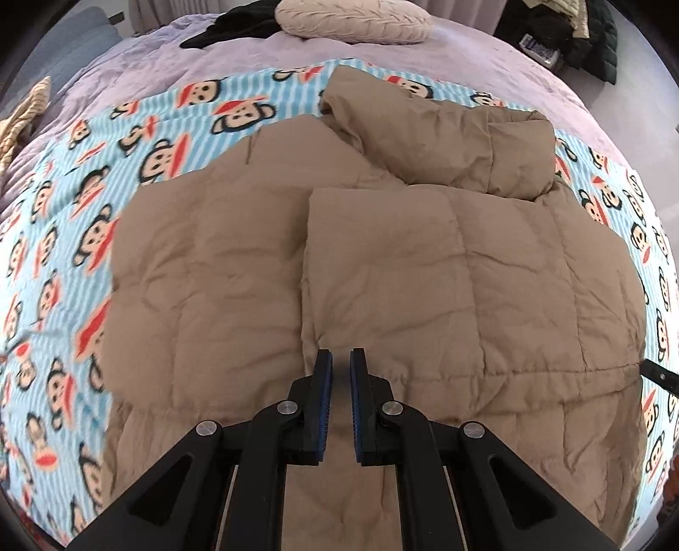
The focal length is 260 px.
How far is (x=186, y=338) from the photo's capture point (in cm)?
13.3

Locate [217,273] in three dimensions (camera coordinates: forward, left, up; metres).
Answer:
(0.139, 0.071, 0.010)

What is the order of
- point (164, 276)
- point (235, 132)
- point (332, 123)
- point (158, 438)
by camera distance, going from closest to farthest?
point (158, 438), point (164, 276), point (332, 123), point (235, 132)

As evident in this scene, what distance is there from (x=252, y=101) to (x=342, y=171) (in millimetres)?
189

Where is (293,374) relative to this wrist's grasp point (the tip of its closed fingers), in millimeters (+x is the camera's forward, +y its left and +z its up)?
(-1, 24, -9)

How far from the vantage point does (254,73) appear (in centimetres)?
25.7

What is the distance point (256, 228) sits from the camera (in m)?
0.146

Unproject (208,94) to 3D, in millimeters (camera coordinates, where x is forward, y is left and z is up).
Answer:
(247, 178, 264)

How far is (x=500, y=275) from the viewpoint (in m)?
0.138

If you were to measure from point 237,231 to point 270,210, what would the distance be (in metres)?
0.024

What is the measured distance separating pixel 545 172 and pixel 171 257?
31.5 cm

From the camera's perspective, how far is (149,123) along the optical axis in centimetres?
23.0

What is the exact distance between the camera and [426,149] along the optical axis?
16.4 centimetres

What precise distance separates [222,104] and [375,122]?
0.215m

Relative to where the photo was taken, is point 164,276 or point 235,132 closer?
point 164,276

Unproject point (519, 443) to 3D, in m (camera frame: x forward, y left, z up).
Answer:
(0.118, -0.114, -0.098)

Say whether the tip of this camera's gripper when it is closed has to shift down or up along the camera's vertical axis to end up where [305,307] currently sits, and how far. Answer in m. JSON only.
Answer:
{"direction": "up", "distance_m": 0.026}

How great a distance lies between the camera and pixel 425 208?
5.91 inches

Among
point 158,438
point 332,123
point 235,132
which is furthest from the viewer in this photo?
point 235,132

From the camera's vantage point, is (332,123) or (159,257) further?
(332,123)

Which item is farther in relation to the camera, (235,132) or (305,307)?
(235,132)

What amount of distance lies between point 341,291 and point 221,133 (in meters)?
0.232

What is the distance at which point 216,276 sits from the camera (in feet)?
0.455

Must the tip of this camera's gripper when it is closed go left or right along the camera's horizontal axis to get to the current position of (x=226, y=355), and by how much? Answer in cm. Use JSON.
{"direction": "left", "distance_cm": 6.2}

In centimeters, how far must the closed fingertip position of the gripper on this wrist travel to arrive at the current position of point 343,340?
1.0

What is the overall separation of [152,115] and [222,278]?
0.322 meters

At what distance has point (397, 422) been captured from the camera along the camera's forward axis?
0.221 feet
